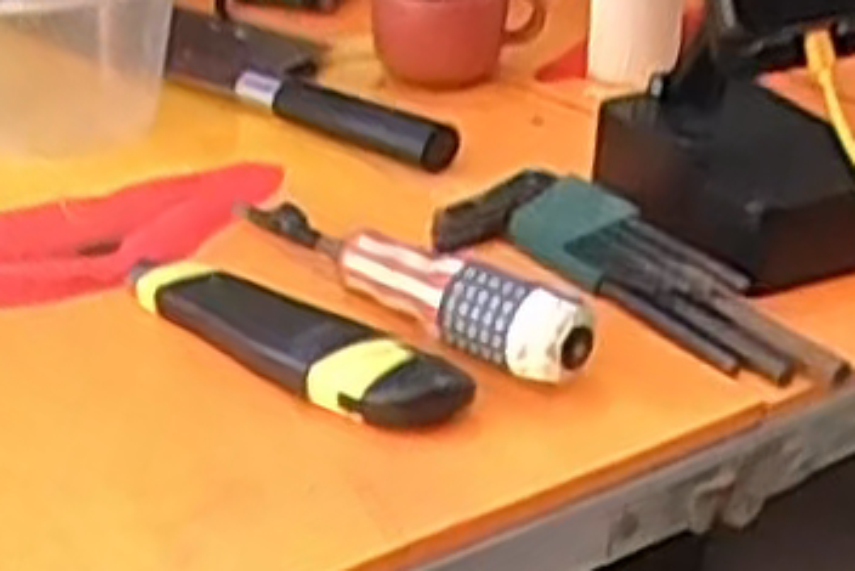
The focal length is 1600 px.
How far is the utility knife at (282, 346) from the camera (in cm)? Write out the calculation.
Opposite edges: (131, 281), (461, 415)
Actual span across the view ≈ 12.8 cm
Span in the image = √((461 - 131)² + (415 - 281)²) = 356 px
Distance from the camera = focal length × actual span / span in the image = 1600 × 12.8 / 356 = 57.5 cm
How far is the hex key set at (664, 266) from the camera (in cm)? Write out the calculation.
Opposite edges: (461, 198), (851, 368)
Actual span across the view ≈ 16.3 cm
Span in the image = √((851 - 461)² + (368 - 198)²) = 425 px
Distance from the camera = focal length × actual span / span in the image = 1600 × 16.3 / 425 = 61.4 cm
